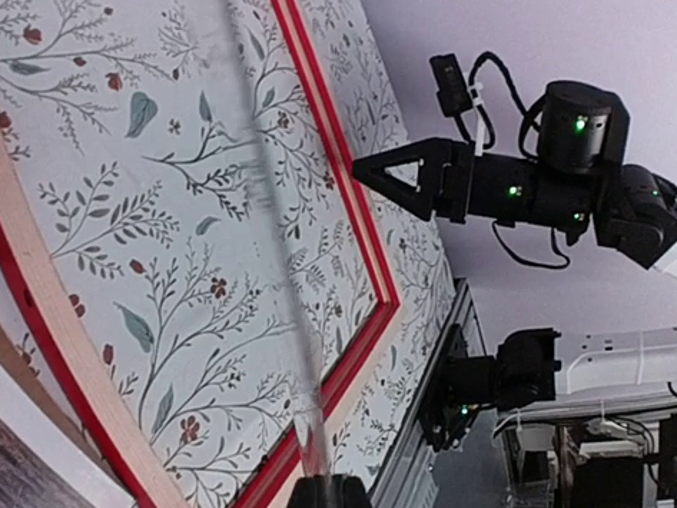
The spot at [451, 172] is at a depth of 38 cm.
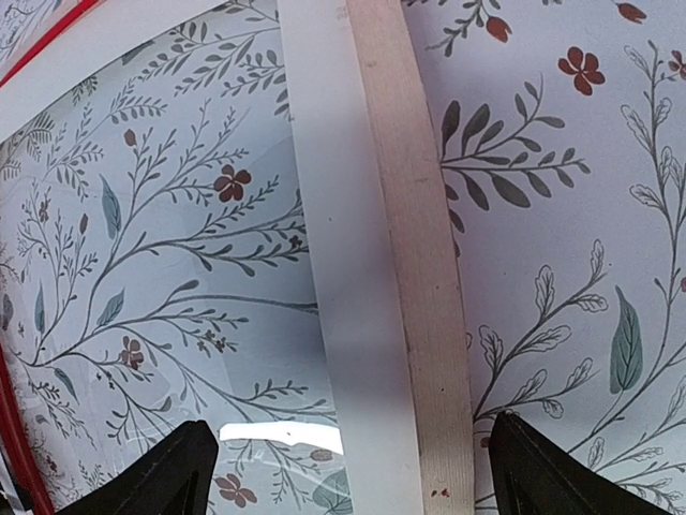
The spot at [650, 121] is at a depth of 9 cm.
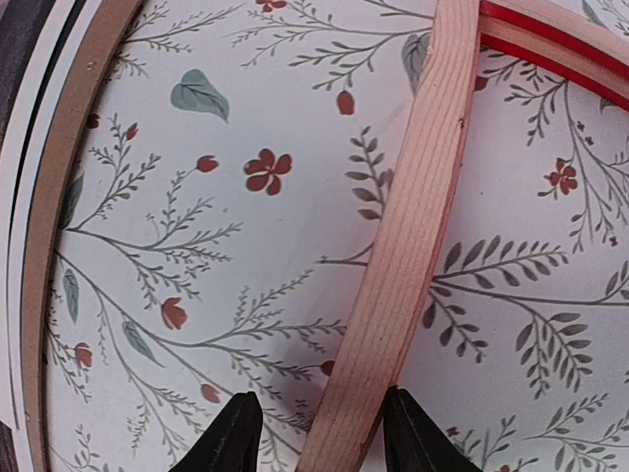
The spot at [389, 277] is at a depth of 9 cm.
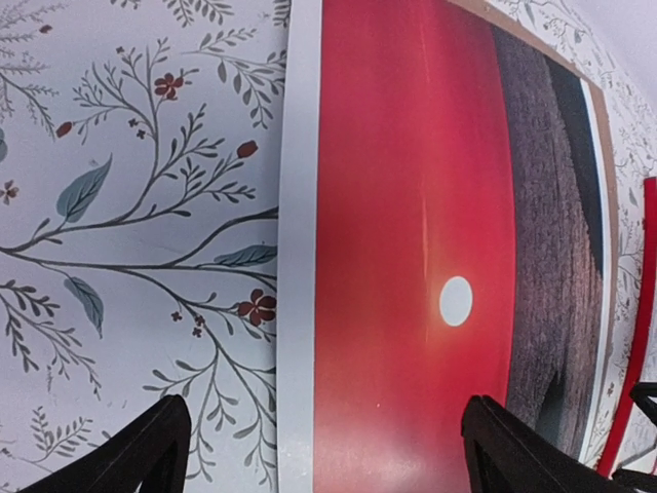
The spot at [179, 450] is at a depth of 8 cm.
